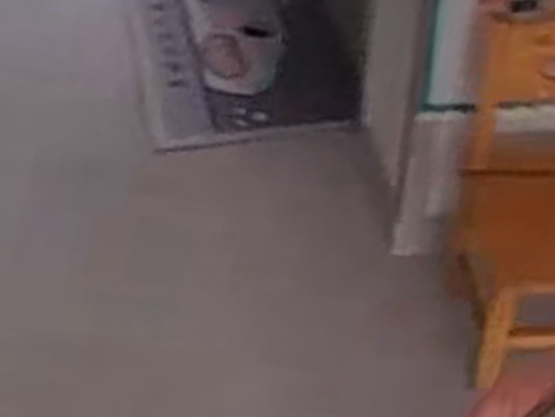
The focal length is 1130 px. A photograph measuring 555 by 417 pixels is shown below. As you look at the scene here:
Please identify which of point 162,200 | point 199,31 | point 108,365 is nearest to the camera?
point 108,365

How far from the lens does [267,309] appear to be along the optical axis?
180.3 centimetres

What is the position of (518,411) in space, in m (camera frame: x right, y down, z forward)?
(0.126, 0.106, 0.592)

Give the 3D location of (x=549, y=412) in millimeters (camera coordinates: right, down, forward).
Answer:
(138, 104, 576)

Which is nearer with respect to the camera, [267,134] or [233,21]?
[267,134]

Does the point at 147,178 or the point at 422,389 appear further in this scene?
the point at 147,178

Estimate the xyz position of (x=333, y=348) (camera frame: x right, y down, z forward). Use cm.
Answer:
(8.6, 21.8, 175.7)

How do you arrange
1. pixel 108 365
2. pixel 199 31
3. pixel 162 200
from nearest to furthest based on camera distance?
pixel 108 365, pixel 162 200, pixel 199 31

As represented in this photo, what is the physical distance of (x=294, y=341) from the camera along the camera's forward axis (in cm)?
176.3

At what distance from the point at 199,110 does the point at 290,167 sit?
0.770 feet

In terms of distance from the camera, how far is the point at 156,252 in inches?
76.56

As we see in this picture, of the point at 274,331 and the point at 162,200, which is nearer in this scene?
the point at 274,331

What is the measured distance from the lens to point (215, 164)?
2024mm

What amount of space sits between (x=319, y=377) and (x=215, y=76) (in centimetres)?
74.6

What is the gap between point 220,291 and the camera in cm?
180.4

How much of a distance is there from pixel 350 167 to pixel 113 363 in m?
0.634

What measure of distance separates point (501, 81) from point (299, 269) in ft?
1.492

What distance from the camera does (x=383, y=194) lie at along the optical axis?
199.0cm

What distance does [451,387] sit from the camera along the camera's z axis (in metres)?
1.735

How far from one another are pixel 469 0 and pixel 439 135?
0.814 feet

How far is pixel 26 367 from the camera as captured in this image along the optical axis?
63.55 inches

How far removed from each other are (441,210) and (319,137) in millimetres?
382

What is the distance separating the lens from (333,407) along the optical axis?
1691 millimetres
